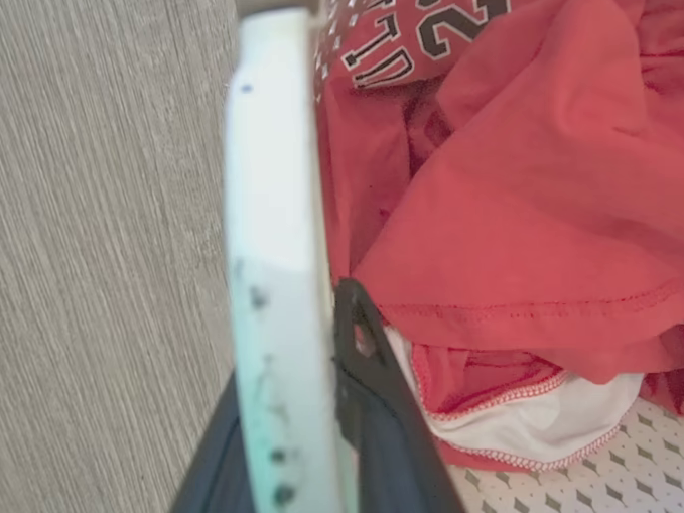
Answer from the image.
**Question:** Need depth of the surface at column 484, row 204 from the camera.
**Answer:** 13.9 cm

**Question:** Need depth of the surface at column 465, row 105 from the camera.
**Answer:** 14.4 cm

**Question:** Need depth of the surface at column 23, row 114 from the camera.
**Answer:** 21.4 cm

